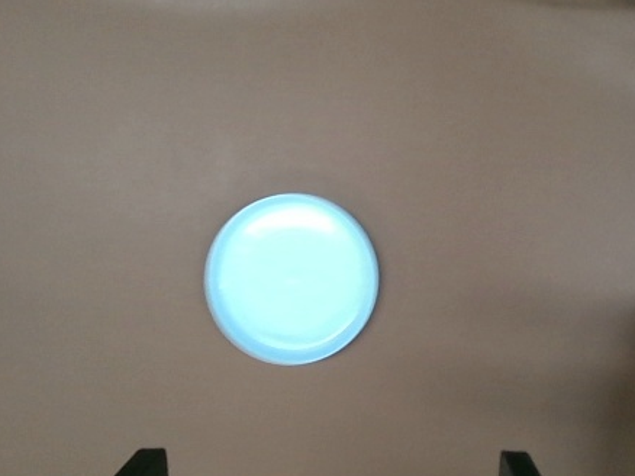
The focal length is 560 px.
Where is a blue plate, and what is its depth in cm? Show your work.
Location: (292, 264)
Edges: (205, 279), (377, 279)
Apparent size = 377 - 205 = 172 px
Actual size ≈ 18.9 cm
Depth = focal length * actual size / apparent size = 560 * 18.9 / 172 = 61.5 cm
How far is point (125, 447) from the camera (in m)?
0.646
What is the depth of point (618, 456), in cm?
62.8
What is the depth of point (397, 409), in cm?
63.3
